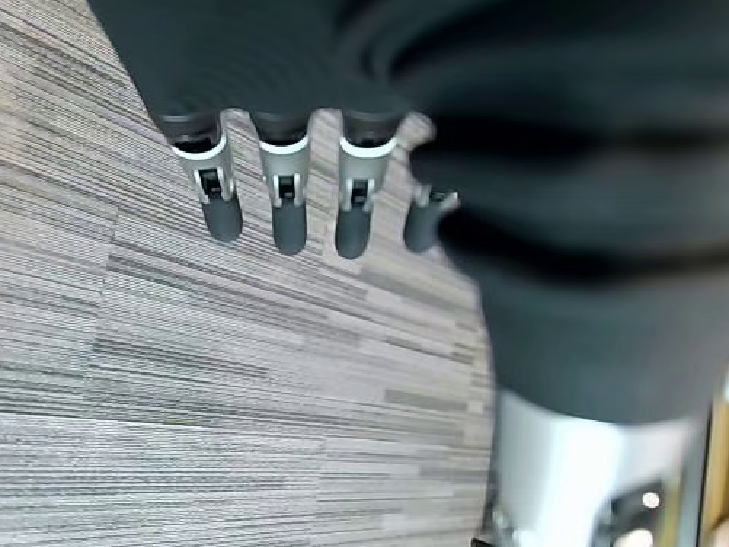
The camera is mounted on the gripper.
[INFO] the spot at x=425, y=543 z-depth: 92 centimeters.
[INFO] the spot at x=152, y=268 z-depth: 60 centimeters.
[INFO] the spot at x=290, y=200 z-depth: 16 centimeters.
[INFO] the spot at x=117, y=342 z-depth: 56 centimeters.
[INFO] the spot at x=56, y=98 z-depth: 54 centimeters.
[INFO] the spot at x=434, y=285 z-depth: 98 centimeters.
